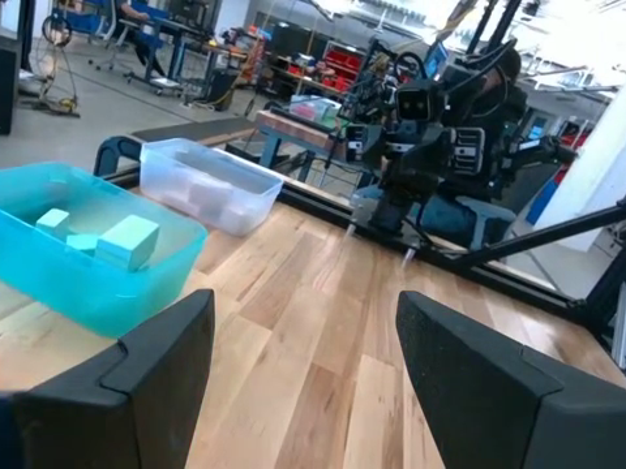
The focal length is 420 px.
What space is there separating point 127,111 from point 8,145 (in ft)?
6.07

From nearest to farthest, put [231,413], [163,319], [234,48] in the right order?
[163,319] → [231,413] → [234,48]

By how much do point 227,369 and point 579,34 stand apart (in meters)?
4.46

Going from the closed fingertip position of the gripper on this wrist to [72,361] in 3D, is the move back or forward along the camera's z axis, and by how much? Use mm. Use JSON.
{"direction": "forward", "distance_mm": 170}

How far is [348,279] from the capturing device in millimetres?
564

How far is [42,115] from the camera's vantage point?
327.2 cm

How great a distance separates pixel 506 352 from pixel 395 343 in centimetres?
40.3

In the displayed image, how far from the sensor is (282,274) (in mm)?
511

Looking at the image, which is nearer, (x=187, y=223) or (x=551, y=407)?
(x=551, y=407)

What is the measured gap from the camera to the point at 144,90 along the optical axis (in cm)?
504.3

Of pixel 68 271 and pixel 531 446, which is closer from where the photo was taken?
pixel 531 446

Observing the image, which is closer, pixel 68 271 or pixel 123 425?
pixel 123 425

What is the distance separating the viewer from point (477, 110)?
1.867ft

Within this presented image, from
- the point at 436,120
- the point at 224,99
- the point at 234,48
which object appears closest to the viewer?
the point at 436,120

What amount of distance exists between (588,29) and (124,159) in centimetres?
429.9

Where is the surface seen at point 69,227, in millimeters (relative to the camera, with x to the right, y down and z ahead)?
(-256, -8, 422)

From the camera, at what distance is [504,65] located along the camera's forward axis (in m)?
0.55

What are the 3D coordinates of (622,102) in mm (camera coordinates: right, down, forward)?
(2514, -1080, 3669)

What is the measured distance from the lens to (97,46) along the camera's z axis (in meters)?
5.10

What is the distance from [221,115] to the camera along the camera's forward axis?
5056mm

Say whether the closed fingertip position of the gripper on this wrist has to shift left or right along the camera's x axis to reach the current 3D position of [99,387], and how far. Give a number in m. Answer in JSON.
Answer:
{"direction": "left", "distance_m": 0.030}

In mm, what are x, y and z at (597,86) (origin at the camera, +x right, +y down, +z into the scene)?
(2424, -1265, 3827)

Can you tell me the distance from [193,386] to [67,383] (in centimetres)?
3.1

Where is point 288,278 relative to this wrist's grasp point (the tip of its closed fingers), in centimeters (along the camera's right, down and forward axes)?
(-3.0, 3.2, 39.7)

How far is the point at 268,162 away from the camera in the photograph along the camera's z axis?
1820mm

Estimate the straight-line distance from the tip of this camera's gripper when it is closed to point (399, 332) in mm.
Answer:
22

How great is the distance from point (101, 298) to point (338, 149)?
1.52 meters
